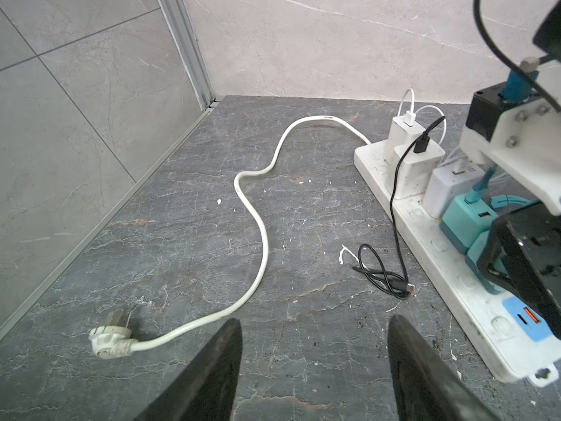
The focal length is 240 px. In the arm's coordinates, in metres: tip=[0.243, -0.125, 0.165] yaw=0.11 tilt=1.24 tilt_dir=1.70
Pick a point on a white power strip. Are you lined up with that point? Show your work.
White power strip: at (516, 357)
Where the gripper would land if lowered straight down: (318, 396)
Offset right in the picture ≈ 0.161 m
Offset up in the picture ≈ 0.017 m
Picture right, in the arm's axes = (cos(yaw), sin(yaw)) = (cos(0.11), sin(0.11)) = (0.994, 0.110)
Picture up, in the arm's axes = (-sin(yaw), cos(yaw)) = (-0.110, 0.994)
Move = offset right * picture right + offset up * picture up = 0.161 * (0.994, 0.110) + 0.017 * (-0.110, 0.994) = (0.158, 0.035) m
New position = tip + move = (0.243, -0.125) + (0.158, 0.035) = (0.401, -0.090) m
Length of the move = sqrt(0.158^2 + 0.035^2) = 0.162 m
Lined up (within 0.02 m)? 0.162 >= 0.02, so no
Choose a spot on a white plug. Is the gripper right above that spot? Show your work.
White plug: at (110, 338)
Where the gripper would land if lowered straight down: (318, 396)
Offset right in the picture ≈ -0.207 m
Offset up in the picture ≈ 0.044 m
Picture right, in the arm's axes = (cos(yaw), sin(yaw)) = (cos(0.11), sin(0.11)) = (0.994, 0.110)
Picture up, in the arm's axes = (-sin(yaw), cos(yaw)) = (-0.110, 0.994)
Move = offset right * picture right + offset up * picture up = -0.207 * (0.994, 0.110) + 0.044 * (-0.110, 0.994) = (-0.211, 0.021) m
New position = tip + move = (0.243, -0.125) + (-0.211, 0.021) = (0.032, -0.104) m
Length of the move = sqrt((-0.211)^2 + 0.021^2) = 0.212 m
Lined up (within 0.02 m)? 0.212 >= 0.02, so no
